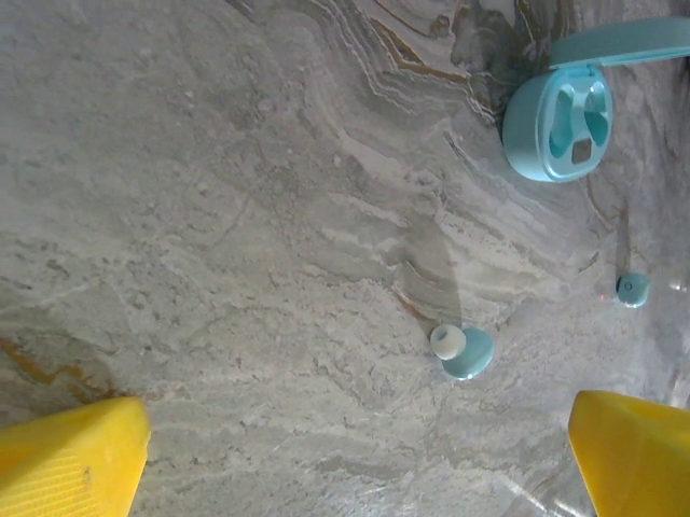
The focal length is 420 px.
By how much should the gripper move forward to bring its tips level with the open teal charging case located at [555, 125]?
A. 8 inches
B. 2 inches
C. 4 inches
D. 5 inches
C.

How far ahead of the fingertips, along the gripper's axis, is the teal earbud located at [464, 350]?
A. 4 inches
B. 2 inches
B.

Which way should I jog the tool to line it up with the open teal charging case located at [555, 125], left or right?
A. left
B. right
B.

